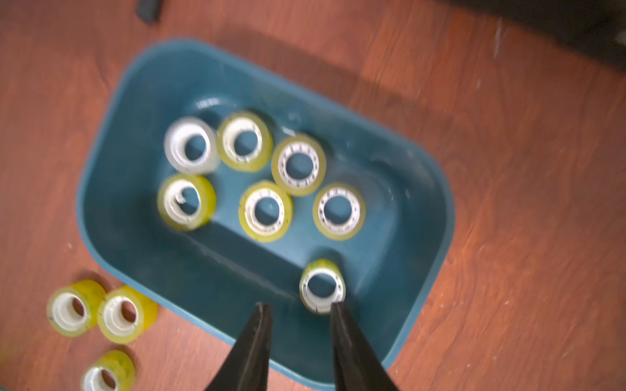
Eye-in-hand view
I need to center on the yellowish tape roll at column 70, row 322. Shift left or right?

Left.

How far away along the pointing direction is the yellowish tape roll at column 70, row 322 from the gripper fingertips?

Roughly 77mm.

